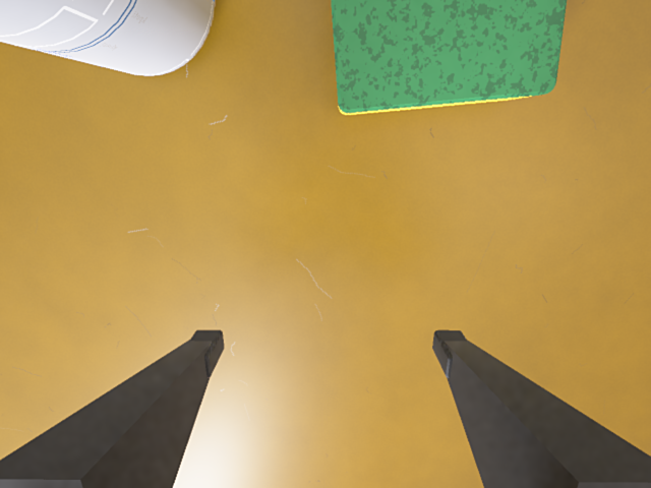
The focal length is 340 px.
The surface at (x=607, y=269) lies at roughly 14.1 cm from the camera.
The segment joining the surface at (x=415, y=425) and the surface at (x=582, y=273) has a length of 10.7 cm.
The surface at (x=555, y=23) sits 9.2 cm from the camera.
